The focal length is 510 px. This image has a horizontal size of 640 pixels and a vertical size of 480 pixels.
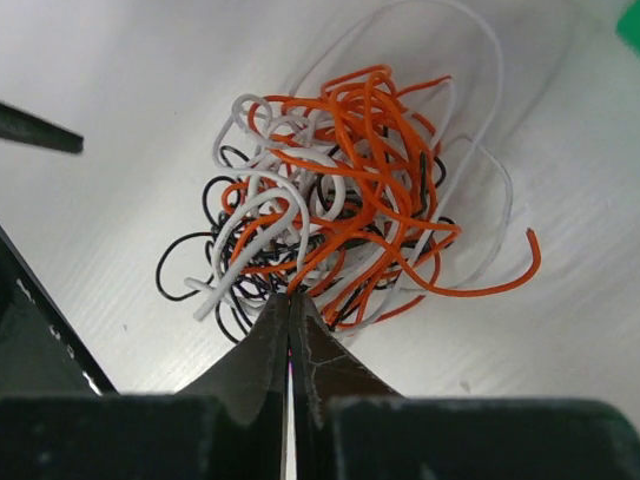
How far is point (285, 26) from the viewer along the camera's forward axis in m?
0.195

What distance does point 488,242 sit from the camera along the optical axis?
0.175m

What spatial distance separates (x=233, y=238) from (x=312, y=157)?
0.132ft

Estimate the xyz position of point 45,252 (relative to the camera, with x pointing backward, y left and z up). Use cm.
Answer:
(-27.4, 15.2, -0.7)

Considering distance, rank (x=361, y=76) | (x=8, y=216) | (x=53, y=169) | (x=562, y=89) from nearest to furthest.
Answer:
(x=562, y=89) → (x=361, y=76) → (x=53, y=169) → (x=8, y=216)

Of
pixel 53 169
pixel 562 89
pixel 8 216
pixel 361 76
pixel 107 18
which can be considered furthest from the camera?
pixel 8 216

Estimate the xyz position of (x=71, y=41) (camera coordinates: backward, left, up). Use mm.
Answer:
(-244, 122, 97)

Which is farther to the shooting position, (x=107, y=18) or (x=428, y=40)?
(x=107, y=18)

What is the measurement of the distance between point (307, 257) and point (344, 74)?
0.075 meters

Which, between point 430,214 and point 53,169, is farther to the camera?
point 53,169

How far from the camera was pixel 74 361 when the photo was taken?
27.3 cm

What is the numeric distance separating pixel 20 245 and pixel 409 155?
0.776 ft

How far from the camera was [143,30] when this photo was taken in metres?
0.224

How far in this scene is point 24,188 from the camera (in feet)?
0.898

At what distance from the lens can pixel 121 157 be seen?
0.787ft

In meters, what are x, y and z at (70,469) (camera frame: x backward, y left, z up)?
(-0.030, 0.015, -0.014)

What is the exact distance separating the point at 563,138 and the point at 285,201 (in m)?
0.088

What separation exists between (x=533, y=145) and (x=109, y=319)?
213 millimetres

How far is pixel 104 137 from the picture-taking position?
0.797 ft

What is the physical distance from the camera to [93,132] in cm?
24.5

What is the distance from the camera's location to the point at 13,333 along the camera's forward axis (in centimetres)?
29.0

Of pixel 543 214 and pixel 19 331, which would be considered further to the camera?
pixel 19 331

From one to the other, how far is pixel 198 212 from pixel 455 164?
11.3cm
